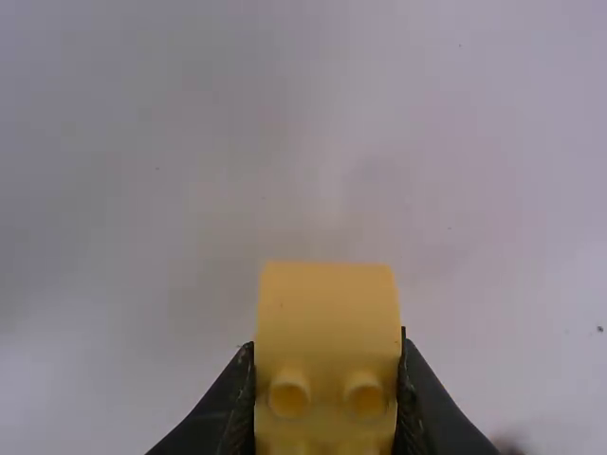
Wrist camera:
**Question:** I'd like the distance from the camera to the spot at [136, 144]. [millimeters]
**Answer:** 117 mm

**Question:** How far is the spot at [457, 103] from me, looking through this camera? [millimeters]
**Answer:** 128 mm

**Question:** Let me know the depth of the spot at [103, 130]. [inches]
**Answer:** 4.5 in

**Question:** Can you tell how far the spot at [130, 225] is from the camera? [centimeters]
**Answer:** 12.2 cm

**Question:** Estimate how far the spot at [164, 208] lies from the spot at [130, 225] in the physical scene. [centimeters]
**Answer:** 1.3 cm

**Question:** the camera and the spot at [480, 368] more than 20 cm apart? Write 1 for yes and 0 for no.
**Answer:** 0

